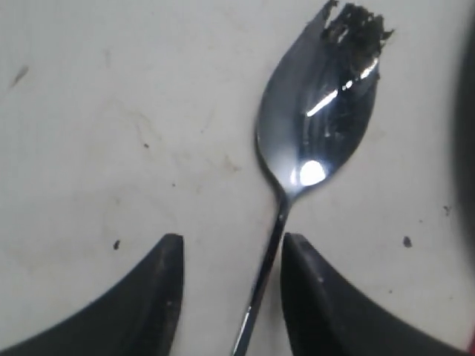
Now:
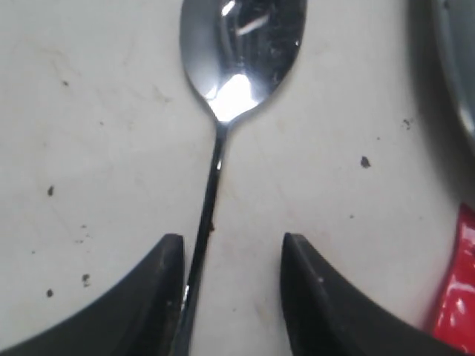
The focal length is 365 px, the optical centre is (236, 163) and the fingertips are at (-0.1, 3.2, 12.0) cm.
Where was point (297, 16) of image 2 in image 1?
[364, 109]
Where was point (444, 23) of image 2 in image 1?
out of view
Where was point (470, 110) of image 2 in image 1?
out of view
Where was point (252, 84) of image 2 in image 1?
[316, 163]
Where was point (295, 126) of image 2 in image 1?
[347, 203]
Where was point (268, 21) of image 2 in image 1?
[335, 108]
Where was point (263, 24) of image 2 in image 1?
[332, 112]
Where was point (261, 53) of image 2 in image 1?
[327, 135]
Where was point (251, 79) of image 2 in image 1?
[315, 159]
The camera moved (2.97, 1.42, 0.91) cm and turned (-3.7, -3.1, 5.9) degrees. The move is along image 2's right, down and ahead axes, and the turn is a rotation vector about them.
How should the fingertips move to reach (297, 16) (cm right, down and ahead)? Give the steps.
Match in image 1: (364, 109)
Lens distortion: small
Without the rotation = (364, 109) rotated by (3.7, 3.1, -5.9) degrees = (381, 69)
Parallax in x = 381 - 297 = 84 px
Pixels from centre = 381 - 236 = 145 px
Depth = (focal length · move right - pixels from centre · move ahead) / parallax = (365 · 2.97 - 145 · 0.91) / 84 = (1084.05 - 131.95) / 84 = 952.1 / 84 = 11.3 cm
Right of the camera = (x - centre x) · depth / focal length = (297 - 236) · 11.3 / 365 = 1.9 cm
Down from the camera = (y - centre y) · depth / focal length = (16 - 163) · 11.3 / 365 = -4.6 cm
Offset = (right, down, depth) - fingertips = (1.9, -4.6, 11.3) - (-0.1, 3.2, 12.0) = (2.0, -7.8, -0.7) cm
Is that point where the fingertips would close? no
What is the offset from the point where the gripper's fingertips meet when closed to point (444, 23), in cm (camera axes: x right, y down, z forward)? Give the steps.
Match in image 1: out of view, so can't triangulate
Depth by eye ≈ 11.6 cm
Right of the camera = (x - centre x) · depth / focal length = (444 - 236) · 11.6 / 365 = 6.6 cm
Down from the camera = (y - centre y) · depth / focal length = (23 - 163) · 11.6 / 365 = -4.4 cm
Offset = (right, down, depth) - fingertips = (6.6, -4.4, 11.6) - (-0.1, 3.2, 12.0) = (6.7, -7.6, -0.4) cm
Is that point where the fingertips would close? no
